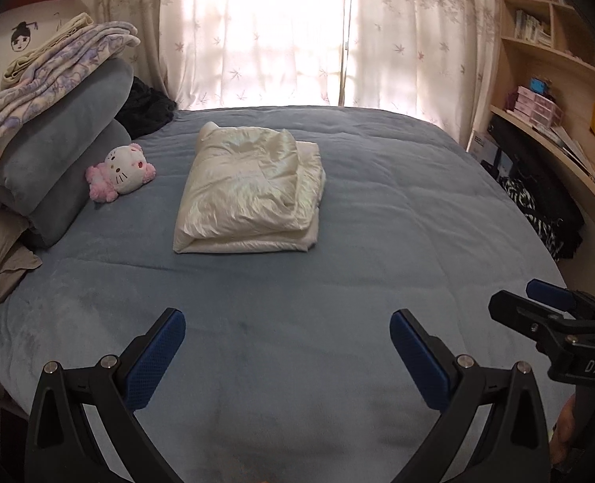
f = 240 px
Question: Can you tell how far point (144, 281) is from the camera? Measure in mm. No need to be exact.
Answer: Estimated at 413 mm.

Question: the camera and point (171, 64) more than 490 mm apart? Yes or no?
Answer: Yes

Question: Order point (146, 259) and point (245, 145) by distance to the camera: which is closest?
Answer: The nearer one is point (146, 259).

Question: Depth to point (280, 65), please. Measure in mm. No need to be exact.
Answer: Its depth is about 1223 mm.

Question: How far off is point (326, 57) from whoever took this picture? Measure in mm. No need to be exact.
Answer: I'd estimate 1183 mm.

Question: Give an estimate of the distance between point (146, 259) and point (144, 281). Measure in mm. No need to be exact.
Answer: Looks like 61 mm.

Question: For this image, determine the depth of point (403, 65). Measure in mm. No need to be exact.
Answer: Looks like 1145 mm.

